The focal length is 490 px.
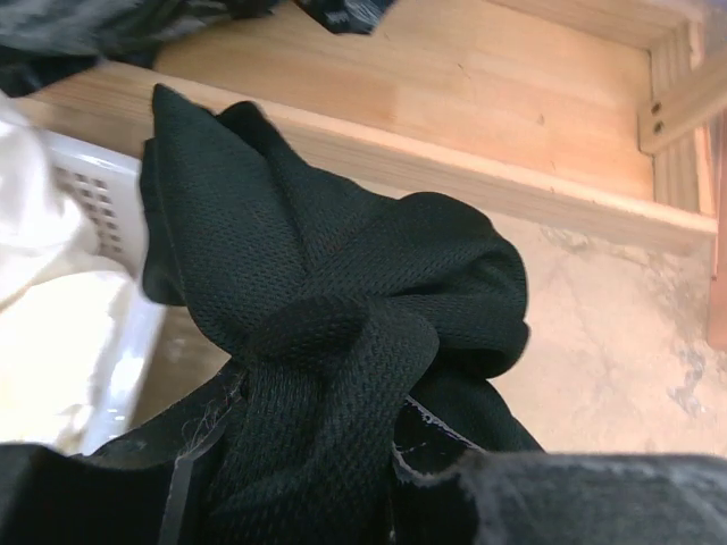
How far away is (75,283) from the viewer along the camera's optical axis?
0.240 meters

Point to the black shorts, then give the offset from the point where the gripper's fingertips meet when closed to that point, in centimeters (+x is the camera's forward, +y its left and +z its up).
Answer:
(341, 274), offset (-4.1, -1.0, 2.6)

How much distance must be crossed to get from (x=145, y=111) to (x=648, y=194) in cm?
44.5

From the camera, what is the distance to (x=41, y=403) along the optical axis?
0.706 feet

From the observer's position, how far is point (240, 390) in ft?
0.311

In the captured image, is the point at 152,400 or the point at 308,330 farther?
the point at 152,400

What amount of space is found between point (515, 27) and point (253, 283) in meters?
0.483

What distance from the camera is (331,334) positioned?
0.093 metres

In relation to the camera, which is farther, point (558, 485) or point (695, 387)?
point (695, 387)

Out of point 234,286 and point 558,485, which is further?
point 234,286

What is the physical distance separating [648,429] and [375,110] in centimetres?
34.9

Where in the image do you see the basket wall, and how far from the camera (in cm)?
[108, 209], 28.4 cm

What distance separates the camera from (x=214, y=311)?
0.339ft

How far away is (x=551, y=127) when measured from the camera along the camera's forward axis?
461 millimetres

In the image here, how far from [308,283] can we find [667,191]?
45.9 centimetres

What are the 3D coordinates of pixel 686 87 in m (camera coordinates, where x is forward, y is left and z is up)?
(0.440, -0.283, 0.162)

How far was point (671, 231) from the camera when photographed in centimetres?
41.7

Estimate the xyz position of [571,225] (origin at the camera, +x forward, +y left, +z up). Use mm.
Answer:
(432, -180, 41)

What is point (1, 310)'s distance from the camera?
0.232 meters
